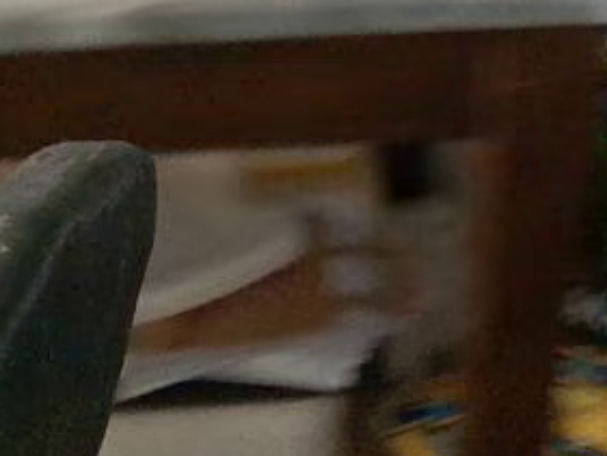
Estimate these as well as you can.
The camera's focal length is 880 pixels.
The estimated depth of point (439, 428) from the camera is 943 mm.
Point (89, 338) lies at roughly 83 mm from the camera.
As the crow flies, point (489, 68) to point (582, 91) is 53 mm.
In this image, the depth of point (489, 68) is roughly 426 mm.
